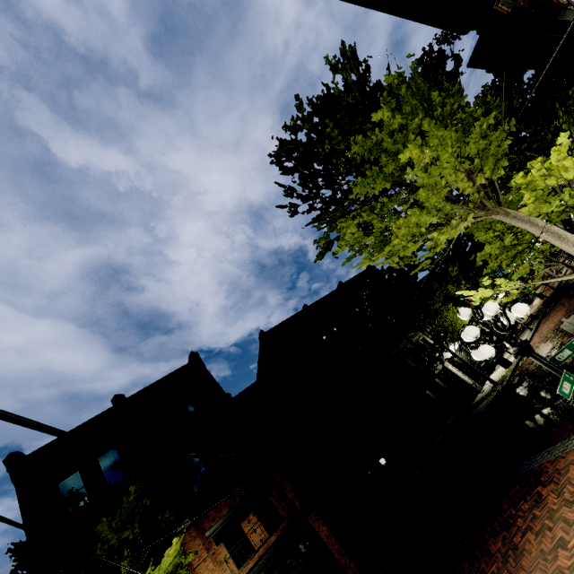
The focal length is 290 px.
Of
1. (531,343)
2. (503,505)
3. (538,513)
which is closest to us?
(538,513)

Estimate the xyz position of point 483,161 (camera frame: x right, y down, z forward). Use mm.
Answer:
(3773, -2398, 5500)

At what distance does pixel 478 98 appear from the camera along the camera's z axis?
21.9 ft

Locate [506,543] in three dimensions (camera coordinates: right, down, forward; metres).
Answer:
(5.35, 6.27, 7.00)

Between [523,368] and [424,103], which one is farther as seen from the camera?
[523,368]

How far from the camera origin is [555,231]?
5.41 metres

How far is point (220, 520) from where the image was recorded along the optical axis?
1413cm

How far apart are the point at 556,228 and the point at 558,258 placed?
50573 mm

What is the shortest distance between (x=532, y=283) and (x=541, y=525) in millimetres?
5423

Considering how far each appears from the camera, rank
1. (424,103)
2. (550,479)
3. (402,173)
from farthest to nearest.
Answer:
(550,479) → (402,173) → (424,103)

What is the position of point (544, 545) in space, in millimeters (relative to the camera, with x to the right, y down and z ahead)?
(5310, 5328, 5910)

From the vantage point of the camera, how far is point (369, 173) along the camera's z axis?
6328 mm

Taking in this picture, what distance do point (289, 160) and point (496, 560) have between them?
11.6 metres

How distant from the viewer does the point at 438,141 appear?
540cm

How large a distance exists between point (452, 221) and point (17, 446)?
110238mm

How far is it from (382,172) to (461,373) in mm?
22340

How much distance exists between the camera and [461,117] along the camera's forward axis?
5578mm

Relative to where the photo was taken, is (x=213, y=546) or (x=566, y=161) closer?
(x=566, y=161)

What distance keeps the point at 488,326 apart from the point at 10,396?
368ft

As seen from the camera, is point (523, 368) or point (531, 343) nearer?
point (523, 368)

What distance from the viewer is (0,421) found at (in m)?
75.0

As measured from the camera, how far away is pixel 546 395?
1127cm

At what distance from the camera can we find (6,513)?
221 feet
